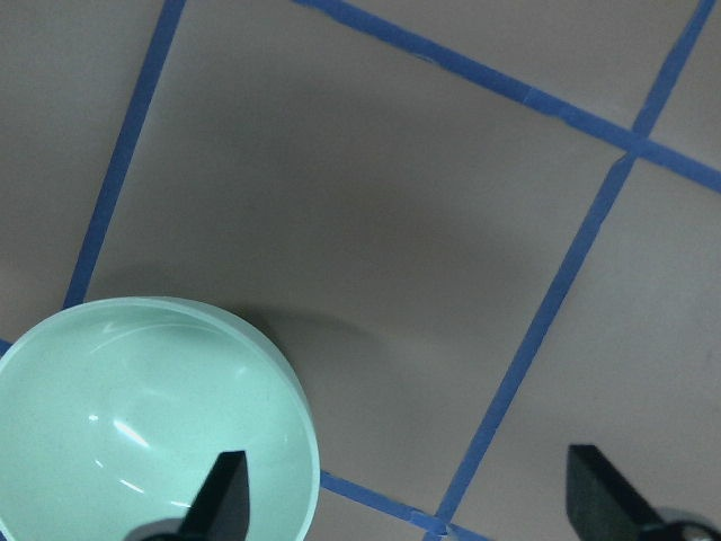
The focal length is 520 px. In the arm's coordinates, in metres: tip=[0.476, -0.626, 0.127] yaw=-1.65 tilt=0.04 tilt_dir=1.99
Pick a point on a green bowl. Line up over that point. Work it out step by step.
Green bowl: pixel (136, 428)
Going straight down, the gripper lands at: (396, 349)
Offset right in the image ≈ -0.139 m
Offset up in the image ≈ -0.038 m
Image right, in the arm's axes = (cos(yaw), sin(yaw)) = (cos(-1.65), sin(-1.65)) = (-0.079, -0.997)
Image up, in the arm's axes = (-sin(yaw), cos(yaw)) = (0.997, -0.079)
Move = offset right × image right + offset up × image up = -0.139 × (-0.079, -0.997) + (-0.038) × (0.997, -0.079) = (-0.027, 0.142) m
New position = tip + move = (0.476, -0.626) + (-0.027, 0.142) = (0.449, -0.484) m
Length of the move = √((-0.027)² + 0.142²) = 0.145 m
Lined up before the move (within 0.02 m)? 0.145 ≥ 0.02, so no
